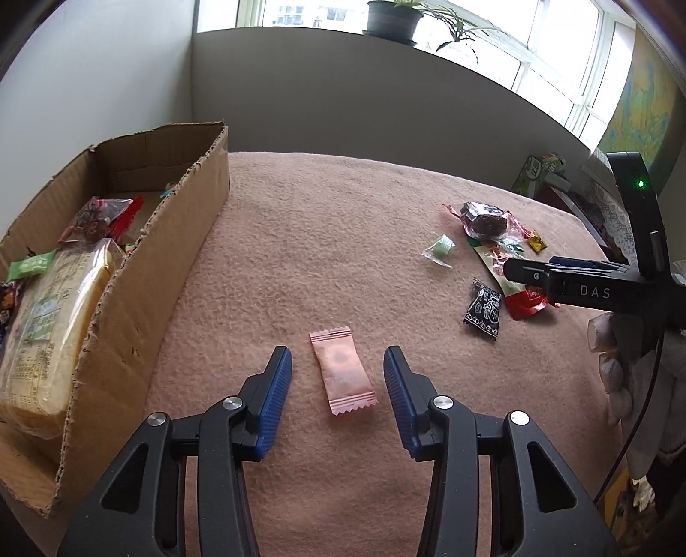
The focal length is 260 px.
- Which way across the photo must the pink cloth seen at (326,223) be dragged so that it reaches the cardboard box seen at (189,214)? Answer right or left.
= left
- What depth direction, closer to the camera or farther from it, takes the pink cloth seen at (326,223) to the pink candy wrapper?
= closer
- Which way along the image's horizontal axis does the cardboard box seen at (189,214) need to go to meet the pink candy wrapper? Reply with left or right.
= right
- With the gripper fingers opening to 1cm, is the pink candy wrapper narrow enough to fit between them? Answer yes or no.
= No.
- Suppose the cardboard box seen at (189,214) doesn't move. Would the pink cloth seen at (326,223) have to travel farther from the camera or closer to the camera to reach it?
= closer
